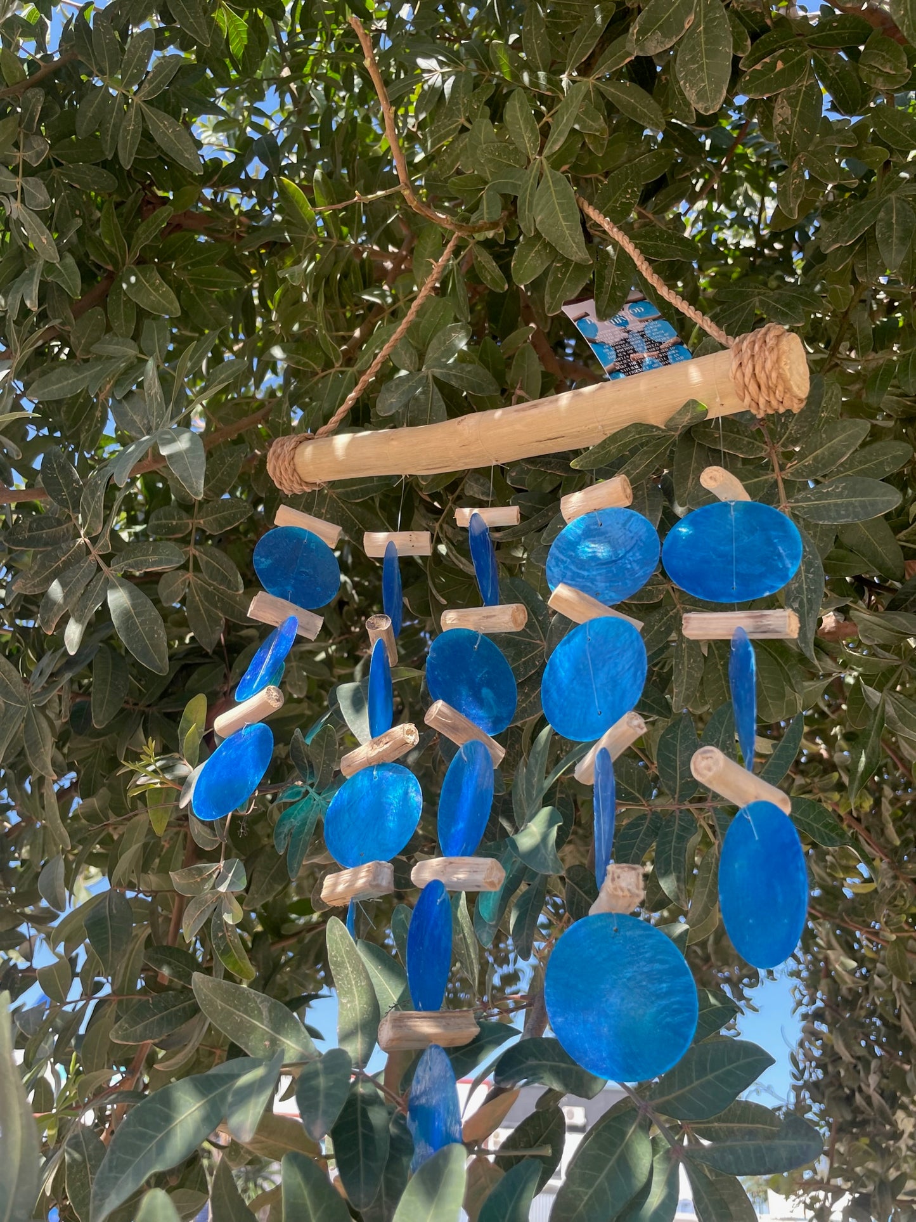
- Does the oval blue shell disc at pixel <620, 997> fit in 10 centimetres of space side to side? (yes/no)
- yes
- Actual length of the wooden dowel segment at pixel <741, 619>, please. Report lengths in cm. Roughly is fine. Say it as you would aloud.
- five centimetres
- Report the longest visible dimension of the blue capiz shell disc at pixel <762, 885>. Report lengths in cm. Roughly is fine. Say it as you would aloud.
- six centimetres
